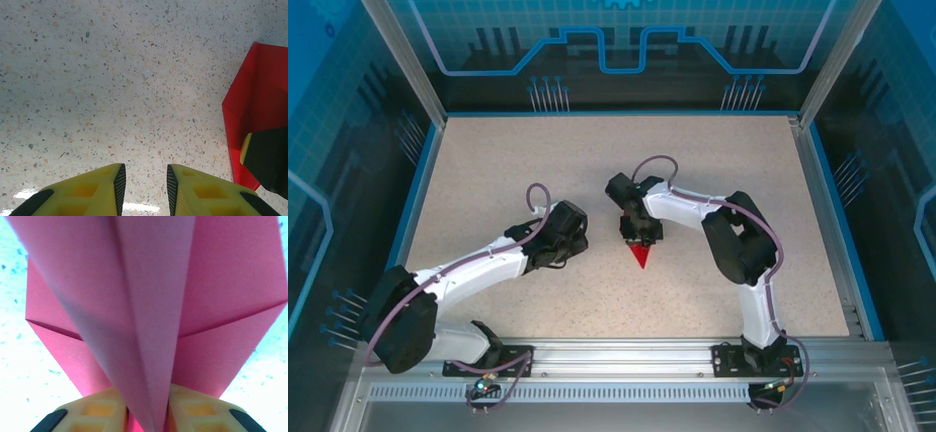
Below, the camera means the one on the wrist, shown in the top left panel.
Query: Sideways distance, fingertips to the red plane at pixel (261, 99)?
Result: Right 145mm.
